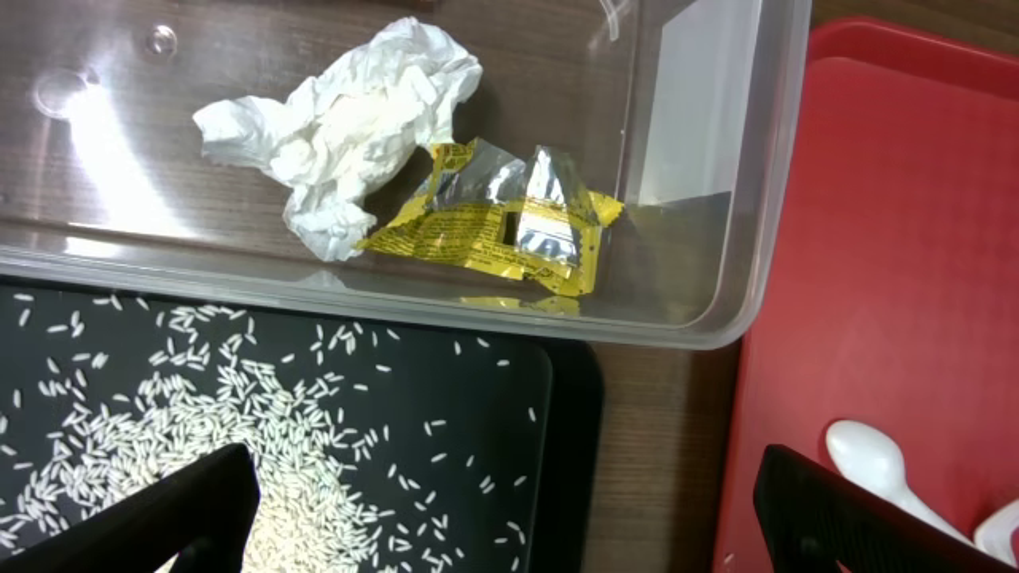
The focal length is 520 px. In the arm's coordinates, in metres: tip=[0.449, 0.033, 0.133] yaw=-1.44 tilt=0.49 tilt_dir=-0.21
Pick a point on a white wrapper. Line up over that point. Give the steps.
White wrapper: at (341, 129)
Going straight down, the gripper lands at: (453, 365)
Offset right in the picture ≈ -0.045 m
Offset up in the picture ≈ 0.093 m
Picture right, in the arm's axes = (cos(yaw), sin(yaw)) = (cos(-1.44), sin(-1.44)) = (0.130, -0.991)
Picture up, in the arm's axes = (-sin(yaw), cos(yaw)) = (0.991, 0.130)
Move = offset right * picture right + offset up * picture up = -0.045 * (0.130, -0.991) + 0.093 * (0.991, 0.130) = (0.086, 0.057) m
New position = tip + move = (0.449, 0.033) + (0.086, 0.057) = (0.535, 0.090) m
Distance to move = sqrt(0.086^2 + 0.057^2) = 0.103 m
Lined up already (within 0.02 m)? 0.103 >= 0.02, so no
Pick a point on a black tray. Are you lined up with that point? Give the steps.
Black tray: at (542, 416)
Going straight down, the gripper lands at: (453, 365)
Offset right in the picture ≈ 0.041 m
Offset up in the picture ≈ -0.025 m
Picture right, in the arm's axes = (cos(yaw), sin(yaw)) = (cos(-1.44), sin(-1.44)) = (0.130, -0.991)
Picture up, in the arm's axes = (-sin(yaw), cos(yaw)) = (0.991, 0.130)
Move = offset right * picture right + offset up * picture up = 0.041 * (0.130, -0.991) + (-0.025) * (0.991, 0.130) = (-0.019, -0.044) m
New position = tip + move = (0.449, 0.033) + (-0.019, -0.044) = (0.430, -0.011) m
Distance to move = sqrt((-0.019)^2 + (-0.044)^2) = 0.048 m
Lined up (within 0.02 m)? 0.048 >= 0.02, so no
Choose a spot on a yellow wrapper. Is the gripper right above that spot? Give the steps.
Yellow wrapper: at (495, 223)
Going straight down, the gripper lands at: (453, 365)
Offset right in the picture ≈ 0.012 m
Offset up in the picture ≈ 0.058 m
Picture right, in the arm's axes = (cos(yaw), sin(yaw)) = (cos(-1.44), sin(-1.44)) = (0.130, -0.991)
Picture up, in the arm's axes = (-sin(yaw), cos(yaw)) = (0.991, 0.130)
Move = offset right * picture right + offset up * picture up = 0.012 * (0.130, -0.991) + 0.058 * (0.991, 0.130) = (0.059, -0.004) m
New position = tip + move = (0.449, 0.033) + (0.059, -0.004) = (0.508, 0.029) m
Distance to move = sqrt(0.059^2 + (-0.004)^2) = 0.059 m
Lined up (within 0.02 m)? 0.059 >= 0.02, so no
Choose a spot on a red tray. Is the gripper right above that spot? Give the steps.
Red tray: at (924, 239)
Going straight down, the gripper lands at: (453, 365)
Offset right in the picture ≈ 0.260 m
Offset up in the picture ≈ 0.066 m
Picture right, in the arm's axes = (cos(yaw), sin(yaw)) = (cos(-1.44), sin(-1.44)) = (0.130, -0.991)
Picture up, in the arm's axes = (-sin(yaw), cos(yaw)) = (0.991, 0.130)
Move = offset right * picture right + offset up * picture up = 0.260 * (0.130, -0.991) + 0.066 * (0.991, 0.130) = (0.099, -0.249) m
New position = tip + move = (0.449, 0.033) + (0.099, -0.249) = (0.548, -0.216) m
Distance to move = sqrt(0.099^2 + (-0.249)^2) = 0.268 m
Lined up (within 0.02 m)? 0.268 >= 0.02, so no
